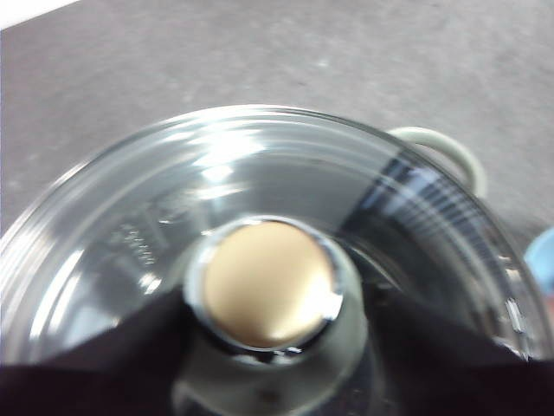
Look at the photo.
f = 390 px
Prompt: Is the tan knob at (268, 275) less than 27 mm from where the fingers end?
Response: Yes

